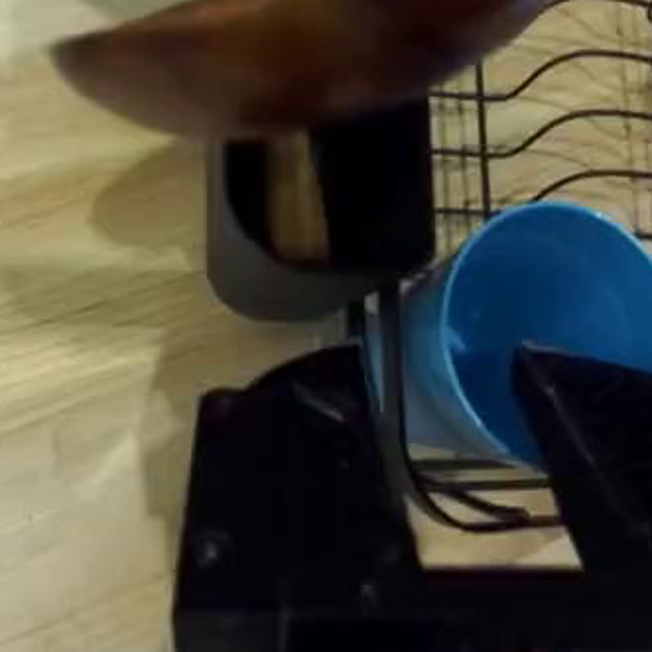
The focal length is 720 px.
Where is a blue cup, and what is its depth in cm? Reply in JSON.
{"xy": [550, 282], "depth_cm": 23.7}
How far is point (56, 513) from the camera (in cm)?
26.5
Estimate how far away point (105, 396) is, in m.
0.278
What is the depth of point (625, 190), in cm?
36.7
